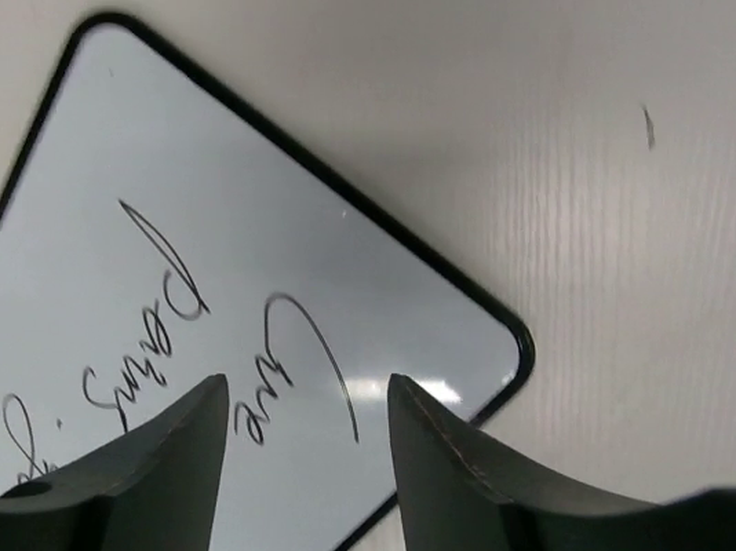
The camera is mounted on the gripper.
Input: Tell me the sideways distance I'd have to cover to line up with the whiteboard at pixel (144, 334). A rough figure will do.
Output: Left 0.07 metres.
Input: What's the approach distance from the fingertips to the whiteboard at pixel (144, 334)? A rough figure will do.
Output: 0.06 metres.
